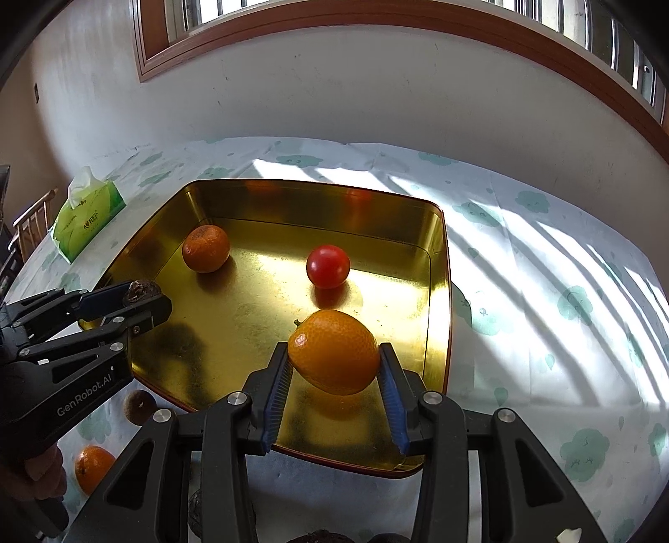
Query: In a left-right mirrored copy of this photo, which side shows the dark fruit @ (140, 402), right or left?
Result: right
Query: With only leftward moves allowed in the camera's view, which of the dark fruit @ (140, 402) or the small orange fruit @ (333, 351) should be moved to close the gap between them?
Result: the small orange fruit
